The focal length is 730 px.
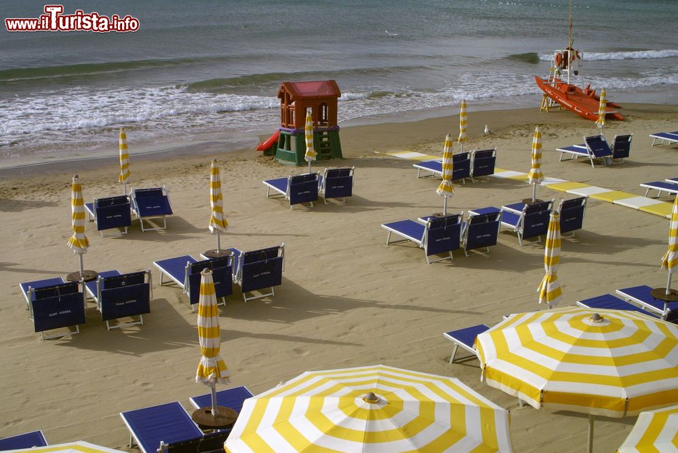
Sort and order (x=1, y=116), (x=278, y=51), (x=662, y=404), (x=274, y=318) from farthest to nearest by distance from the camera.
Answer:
(x=278, y=51), (x=1, y=116), (x=274, y=318), (x=662, y=404)

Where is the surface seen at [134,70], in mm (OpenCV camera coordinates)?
(-11382, -8683, 40500)

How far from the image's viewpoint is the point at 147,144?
903 inches

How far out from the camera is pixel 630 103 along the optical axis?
1144 inches

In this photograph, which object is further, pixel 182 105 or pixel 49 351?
pixel 182 105

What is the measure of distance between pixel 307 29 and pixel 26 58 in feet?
80.9

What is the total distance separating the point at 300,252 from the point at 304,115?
21.5 ft

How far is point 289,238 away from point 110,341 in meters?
4.30

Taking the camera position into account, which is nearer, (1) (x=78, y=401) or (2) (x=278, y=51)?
(1) (x=78, y=401)

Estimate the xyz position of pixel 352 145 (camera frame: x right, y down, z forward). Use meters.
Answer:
(0.40, -2.34, 20.91)

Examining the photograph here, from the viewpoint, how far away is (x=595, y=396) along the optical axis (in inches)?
207

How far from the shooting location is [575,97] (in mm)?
25531

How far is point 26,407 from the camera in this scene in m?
7.61

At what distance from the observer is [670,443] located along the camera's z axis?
457cm

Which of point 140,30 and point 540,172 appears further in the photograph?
point 140,30

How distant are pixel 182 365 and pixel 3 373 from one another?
201 centimetres

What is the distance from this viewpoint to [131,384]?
804cm

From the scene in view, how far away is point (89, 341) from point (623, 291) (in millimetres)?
6853

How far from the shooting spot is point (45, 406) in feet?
25.0

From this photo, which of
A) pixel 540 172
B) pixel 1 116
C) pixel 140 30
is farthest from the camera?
pixel 140 30

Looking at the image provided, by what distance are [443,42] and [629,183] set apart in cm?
4198

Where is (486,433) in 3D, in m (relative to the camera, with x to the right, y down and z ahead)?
(0.98, 1.38, 4.84)

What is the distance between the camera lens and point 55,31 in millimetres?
54375
